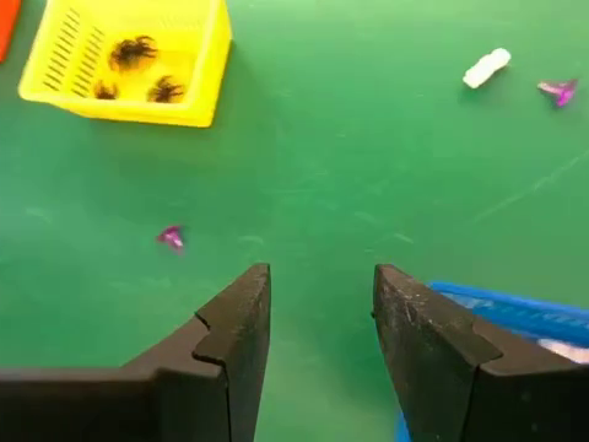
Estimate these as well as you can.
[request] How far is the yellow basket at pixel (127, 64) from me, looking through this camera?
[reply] 36.0 cm
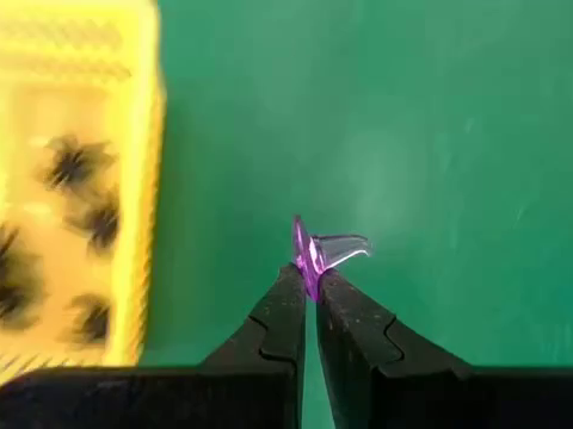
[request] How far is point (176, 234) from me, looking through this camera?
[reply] 17.9 cm
